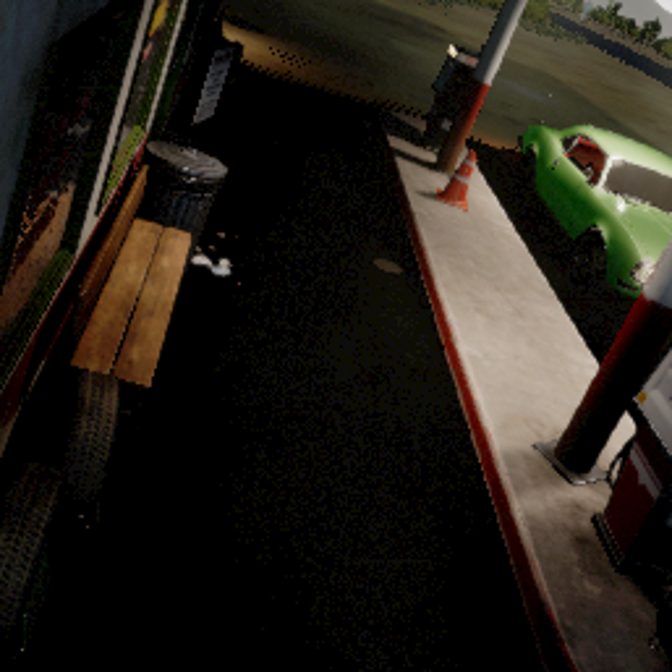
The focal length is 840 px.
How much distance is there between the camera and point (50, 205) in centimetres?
367

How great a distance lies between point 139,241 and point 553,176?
7093 mm

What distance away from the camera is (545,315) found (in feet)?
27.4

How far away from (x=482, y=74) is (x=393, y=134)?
6.58ft

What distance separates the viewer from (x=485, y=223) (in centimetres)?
1020

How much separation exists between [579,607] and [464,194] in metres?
6.38

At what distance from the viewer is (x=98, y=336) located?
489 cm

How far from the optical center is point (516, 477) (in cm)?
576

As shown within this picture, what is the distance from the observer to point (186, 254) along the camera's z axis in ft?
21.9

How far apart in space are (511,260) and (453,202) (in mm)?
1356

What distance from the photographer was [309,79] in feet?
47.4

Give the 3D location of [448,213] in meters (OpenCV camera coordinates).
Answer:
(1.36, -1.54, 10.04)

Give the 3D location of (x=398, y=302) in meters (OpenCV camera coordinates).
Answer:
(0.59, -0.37, 7.89)

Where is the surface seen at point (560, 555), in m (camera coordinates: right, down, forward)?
(1.33, 1.25, 5.23)

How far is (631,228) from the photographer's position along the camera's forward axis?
9422 mm

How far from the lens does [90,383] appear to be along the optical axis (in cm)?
414
